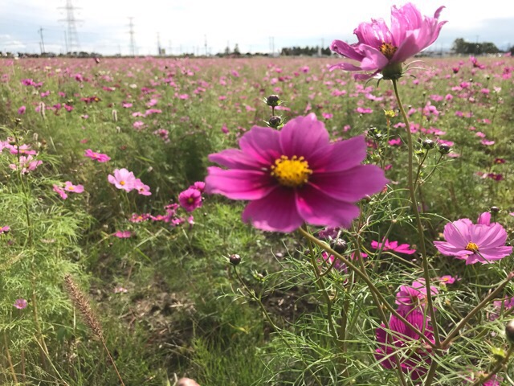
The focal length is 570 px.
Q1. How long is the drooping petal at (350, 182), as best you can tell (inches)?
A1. 1.3

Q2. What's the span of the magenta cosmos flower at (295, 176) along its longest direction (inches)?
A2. 3.0

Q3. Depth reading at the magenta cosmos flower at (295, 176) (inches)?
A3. 9.7

